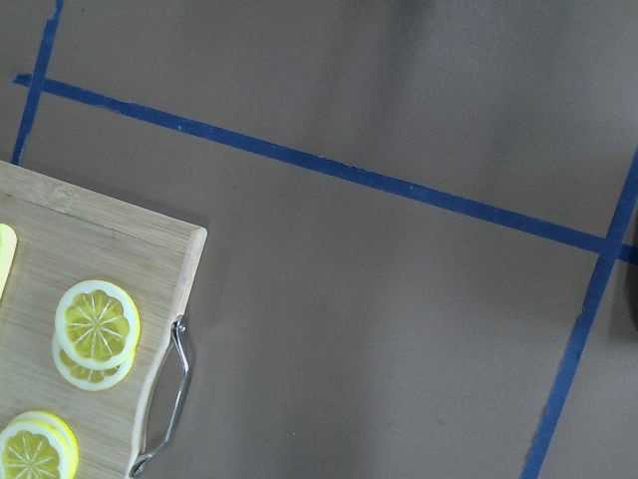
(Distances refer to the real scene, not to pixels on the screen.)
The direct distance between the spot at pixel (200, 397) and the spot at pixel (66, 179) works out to 18.2 cm.
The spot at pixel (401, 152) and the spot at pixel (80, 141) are 22.5 cm apart.
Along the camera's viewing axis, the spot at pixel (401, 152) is 29.8 cm out.
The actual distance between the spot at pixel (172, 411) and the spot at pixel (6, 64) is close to 27.7 cm.
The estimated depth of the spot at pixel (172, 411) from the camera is 32.2 cm.
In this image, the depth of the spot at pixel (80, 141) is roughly 32.7 cm.
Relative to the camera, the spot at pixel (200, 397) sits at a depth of 32.2 cm.
